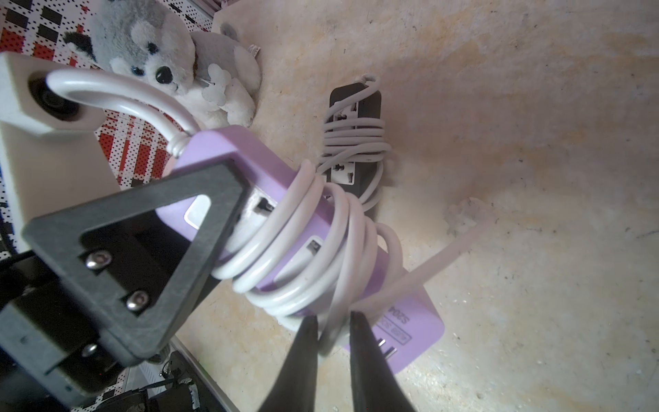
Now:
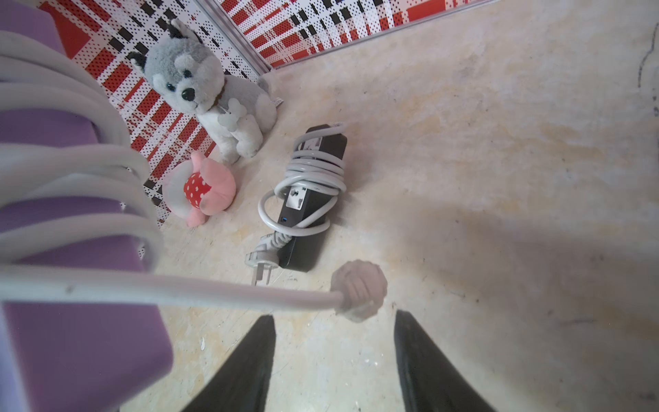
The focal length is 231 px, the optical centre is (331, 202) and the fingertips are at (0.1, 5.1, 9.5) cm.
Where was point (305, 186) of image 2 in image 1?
[353, 160]
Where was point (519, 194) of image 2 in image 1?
[586, 122]
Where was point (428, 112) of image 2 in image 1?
[461, 38]
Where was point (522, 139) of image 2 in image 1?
[583, 57]
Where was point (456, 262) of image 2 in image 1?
[527, 200]
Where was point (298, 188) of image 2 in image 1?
[343, 162]
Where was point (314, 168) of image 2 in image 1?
[358, 138]
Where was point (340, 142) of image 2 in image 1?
[376, 100]
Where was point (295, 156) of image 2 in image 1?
[329, 128]
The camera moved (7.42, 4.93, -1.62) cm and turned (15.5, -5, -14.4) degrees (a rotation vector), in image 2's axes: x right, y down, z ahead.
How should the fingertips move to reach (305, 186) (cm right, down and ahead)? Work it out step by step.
Match in image 1: (353, 160)
Lens distortion: small
With the camera's turn undone = (353, 160) rotated by (-15.5, 5, 14.4) degrees = (375, 232)
Disparity in x = 375 - 305 = 70 px
Pixels from centre = 375 - 331 = 44 px
Depth = (focal length × move right - pixels from centre × move ahead) / disparity = (231 × 7.42 - 44 × (-1.62)) / 70 = (1714.02 - (-71.28)) / 70 = 1785.3 / 70 = 25.5 cm
Right of the camera = (x - centre x) × depth / focal length = (305 - 331) × 25.5 / 231 = -2.9 cm
Down from the camera = (y - centre y) × depth / focal length = (186 - 202) × 25.5 / 231 = -1.8 cm
Offset = (right, down, depth) - fingertips = (-2.9, -1.8, 25.5) - (0.1, 5.1, 9.5) = (-3.0, -6.9, 16.0) cm
Between the fingers? no
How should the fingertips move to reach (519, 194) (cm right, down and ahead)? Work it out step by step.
Match in image 1: (586, 122)
Lens distortion: small
With the camera's turn undone = (586, 122) rotated by (-15.5, 5, 14.4) degrees = (635, 255)
Disparity in x = 635 - 519 = 116 px
Pixels from centre = 635 - 331 = 304 px
Depth = (focal length × move right - pixels from centre × move ahead) / disparity = (231 × 7.42 - 304 × (-1.62)) / 116 = (1714.02 - (-492.48)) / 116 = 2206.5 / 116 = 19.0 cm
Right of the camera = (x - centre x) × depth / focal length = (519 - 331) × 19.0 / 231 = 15.5 cm
Down from the camera = (y - centre y) × depth / focal length = (194 - 202) × 19.0 / 231 = -0.7 cm
Offset = (right, down, depth) - fingertips = (15.5, -0.7, 19.0) - (0.1, 5.1, 9.5) = (15.4, -5.8, 9.5) cm
Between the fingers? no
